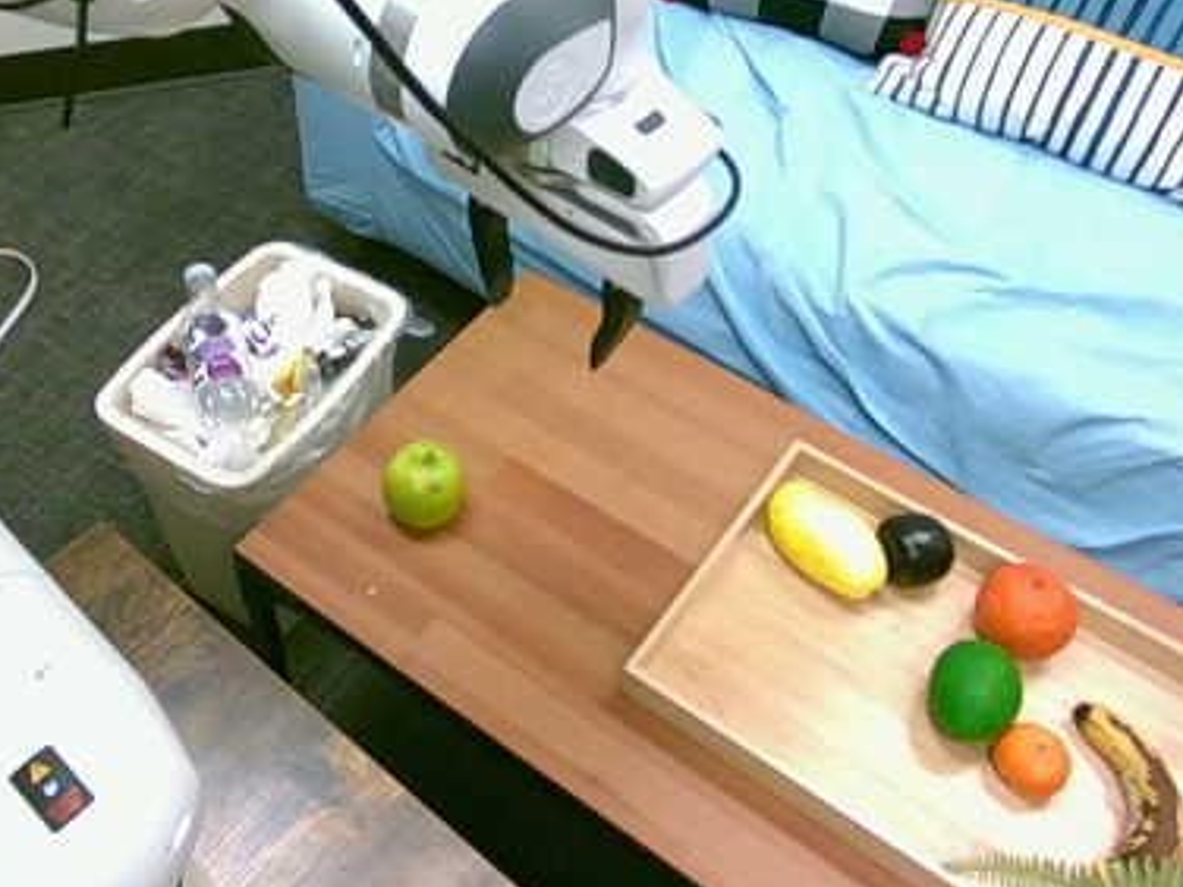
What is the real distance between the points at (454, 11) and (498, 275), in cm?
30.5
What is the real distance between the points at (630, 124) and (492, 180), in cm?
12.8
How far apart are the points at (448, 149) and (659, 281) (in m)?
0.169
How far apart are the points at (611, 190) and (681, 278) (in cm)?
6.6
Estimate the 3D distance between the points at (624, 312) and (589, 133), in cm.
15.2
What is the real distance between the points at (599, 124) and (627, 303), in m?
0.143
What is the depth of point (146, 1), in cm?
38.4
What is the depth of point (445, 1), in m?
0.559
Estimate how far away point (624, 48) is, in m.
0.649
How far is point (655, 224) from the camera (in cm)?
67.6
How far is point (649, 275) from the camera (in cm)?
71.4
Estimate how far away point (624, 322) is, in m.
0.790
